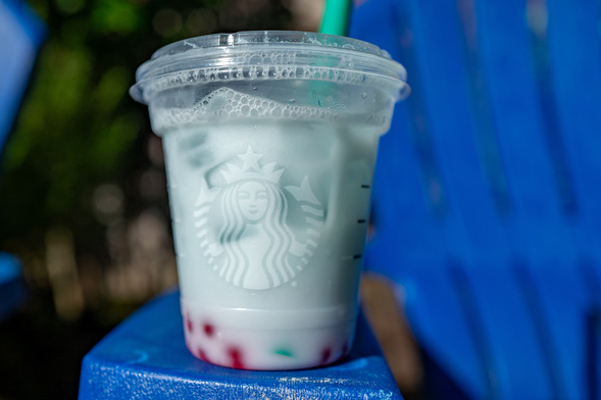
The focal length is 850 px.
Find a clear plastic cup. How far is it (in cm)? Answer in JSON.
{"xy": [268, 187], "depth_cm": 29.5}
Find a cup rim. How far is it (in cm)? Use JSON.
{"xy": [270, 45], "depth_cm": 30.0}
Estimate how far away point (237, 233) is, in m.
0.300
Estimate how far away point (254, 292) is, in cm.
30.2
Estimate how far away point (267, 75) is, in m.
0.299
